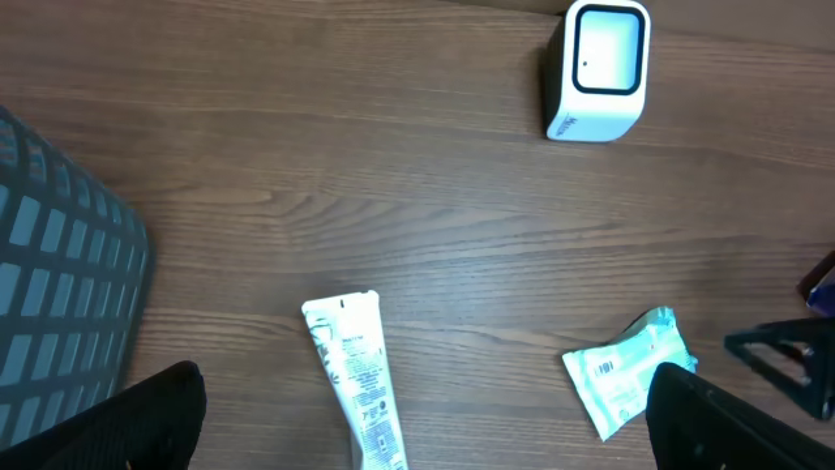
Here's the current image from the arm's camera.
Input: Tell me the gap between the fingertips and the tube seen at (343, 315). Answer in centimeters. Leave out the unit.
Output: 30.2
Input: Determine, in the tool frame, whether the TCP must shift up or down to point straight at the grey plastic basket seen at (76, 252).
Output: down
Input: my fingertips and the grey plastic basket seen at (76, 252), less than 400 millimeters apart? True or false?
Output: true
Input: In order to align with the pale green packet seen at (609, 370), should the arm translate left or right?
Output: right
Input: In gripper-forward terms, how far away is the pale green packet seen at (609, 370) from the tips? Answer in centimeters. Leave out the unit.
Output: 23.8
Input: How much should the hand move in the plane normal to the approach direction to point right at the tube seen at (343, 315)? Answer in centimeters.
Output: 6.9 left, then 16.3 down
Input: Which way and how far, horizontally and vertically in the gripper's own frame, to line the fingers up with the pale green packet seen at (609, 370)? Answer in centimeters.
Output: 18.3 right, then 22.2 down
